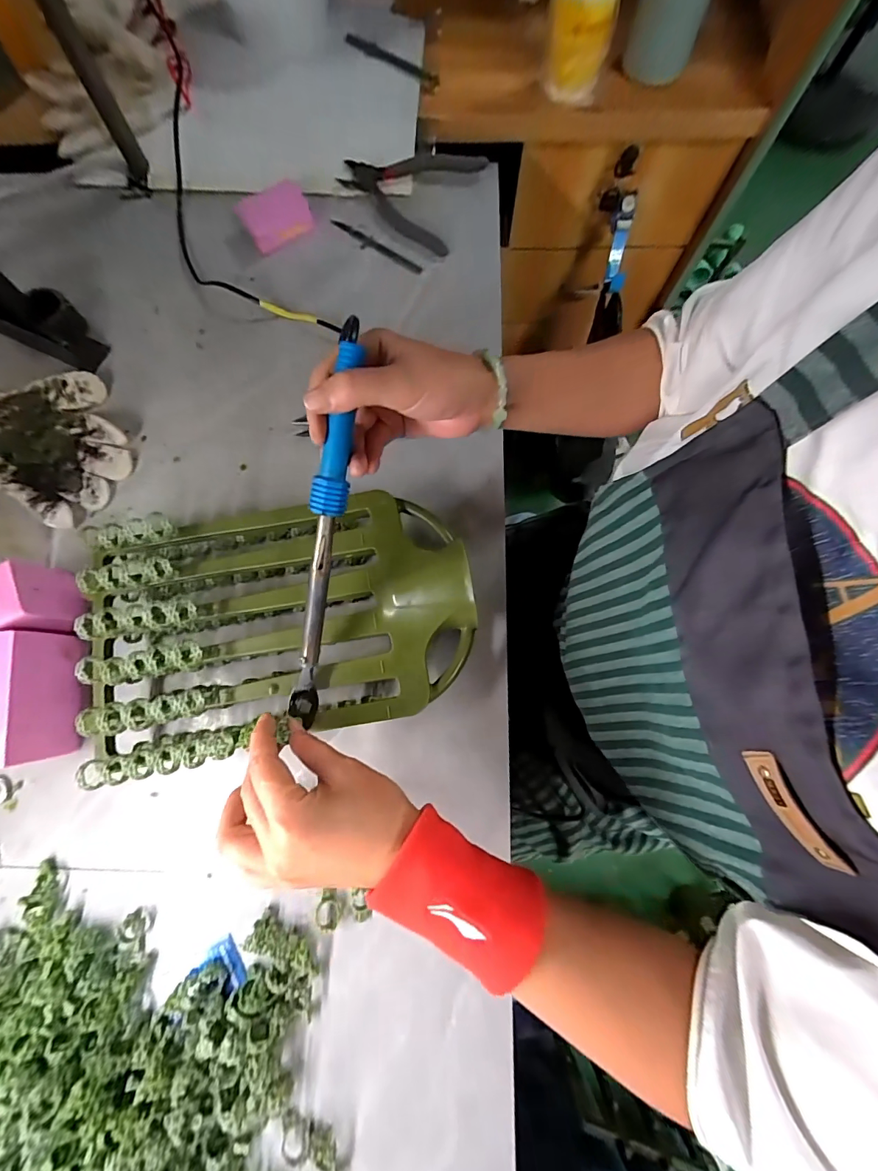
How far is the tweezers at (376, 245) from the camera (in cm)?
50.8
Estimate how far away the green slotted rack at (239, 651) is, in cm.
37.2
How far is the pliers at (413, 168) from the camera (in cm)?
51.1
